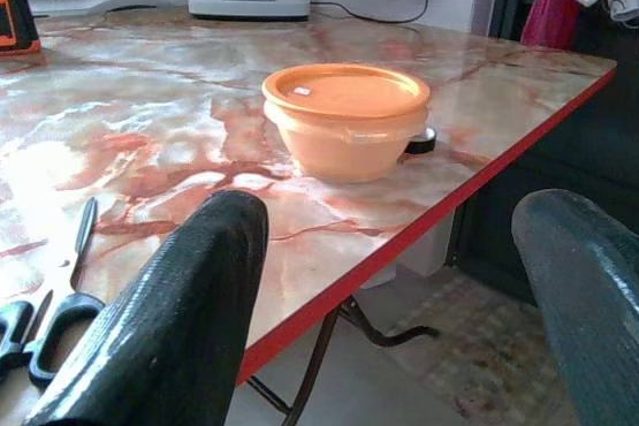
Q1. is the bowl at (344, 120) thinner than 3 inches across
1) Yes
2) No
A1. 2) No

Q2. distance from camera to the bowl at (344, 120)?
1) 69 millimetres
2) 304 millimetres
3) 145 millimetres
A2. 2) 304 millimetres

